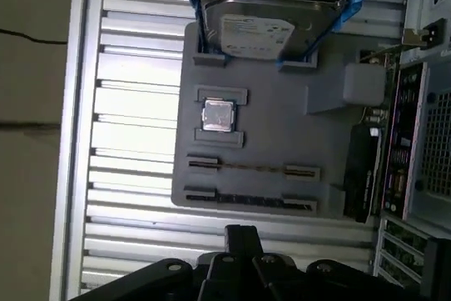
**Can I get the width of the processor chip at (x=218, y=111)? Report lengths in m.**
0.034 m.

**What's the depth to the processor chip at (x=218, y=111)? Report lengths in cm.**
35.7 cm.

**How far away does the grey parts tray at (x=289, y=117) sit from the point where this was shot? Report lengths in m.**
0.367 m.

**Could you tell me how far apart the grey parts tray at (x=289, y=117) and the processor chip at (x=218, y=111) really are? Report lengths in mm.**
81 mm.

